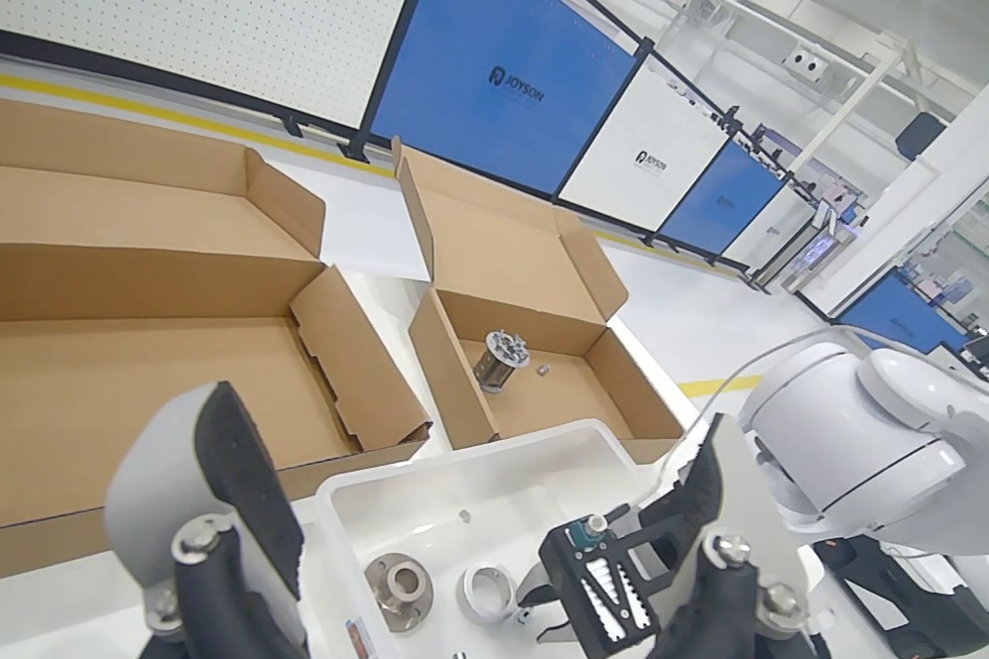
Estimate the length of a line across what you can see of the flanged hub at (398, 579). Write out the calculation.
Real span ≈ 5.7 cm
Edges: (387, 553), (419, 626)
Span in the image = √((419 − 387)² + (626 − 553)²) = 80 px
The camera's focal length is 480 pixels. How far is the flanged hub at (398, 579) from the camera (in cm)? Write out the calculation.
Distance = focal length × real span / span in the image = 480 × 5.7 / 80 = 34.2 cm
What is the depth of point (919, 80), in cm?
345.2
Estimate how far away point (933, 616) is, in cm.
142.4
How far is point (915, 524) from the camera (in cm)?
27.4
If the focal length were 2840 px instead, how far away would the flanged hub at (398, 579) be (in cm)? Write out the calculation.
Distance = focal length × real span / span in the image = 2840 × 5.7 / 80 = 202.3 cm
